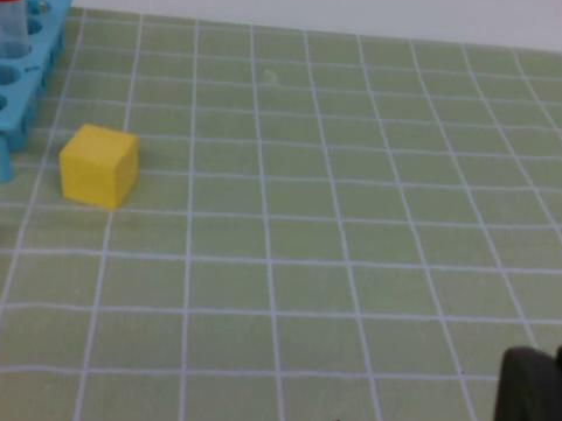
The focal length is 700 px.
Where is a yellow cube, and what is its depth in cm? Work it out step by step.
Position in the image: (98, 159)
Endpoints: (60, 157), (136, 175)
Size in pixels = √((136 − 60)² + (175 − 157)²) = 78 px
Actual size ≈ 5.0 cm
Distance = focal length × actual size ÷ size in pixels = 700 × 5.0 ÷ 78 = 44.9 cm
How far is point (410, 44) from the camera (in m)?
0.649
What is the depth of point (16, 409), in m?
0.329
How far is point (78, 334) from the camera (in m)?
0.365
